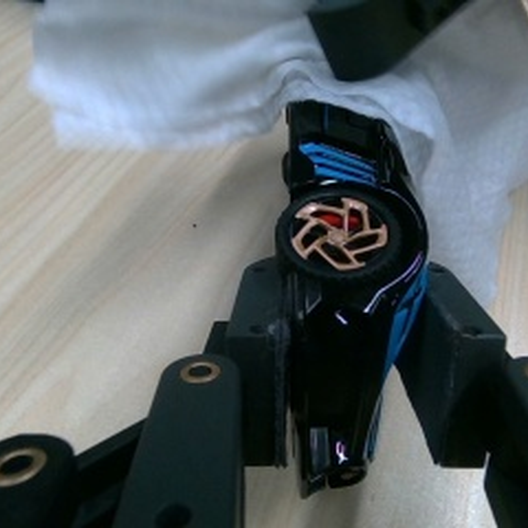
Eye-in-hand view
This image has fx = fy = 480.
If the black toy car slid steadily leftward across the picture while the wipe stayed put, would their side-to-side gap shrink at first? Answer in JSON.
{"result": "yes"}
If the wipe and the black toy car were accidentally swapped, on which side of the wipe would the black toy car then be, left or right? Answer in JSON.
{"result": "left"}
